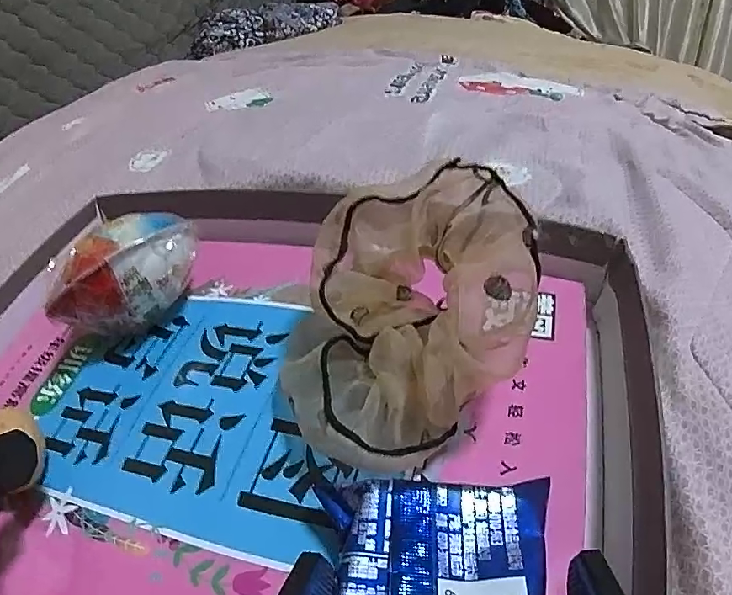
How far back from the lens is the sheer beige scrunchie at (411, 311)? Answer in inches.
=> 6.7 inches.
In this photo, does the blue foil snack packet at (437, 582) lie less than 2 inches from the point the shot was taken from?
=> No.
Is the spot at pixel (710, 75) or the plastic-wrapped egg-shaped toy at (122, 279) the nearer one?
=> The plastic-wrapped egg-shaped toy at (122, 279).
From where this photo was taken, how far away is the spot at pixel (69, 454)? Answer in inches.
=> 7.0 inches.
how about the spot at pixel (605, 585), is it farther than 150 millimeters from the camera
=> No.
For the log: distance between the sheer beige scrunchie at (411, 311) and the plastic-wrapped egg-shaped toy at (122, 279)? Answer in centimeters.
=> 12.6 centimeters.
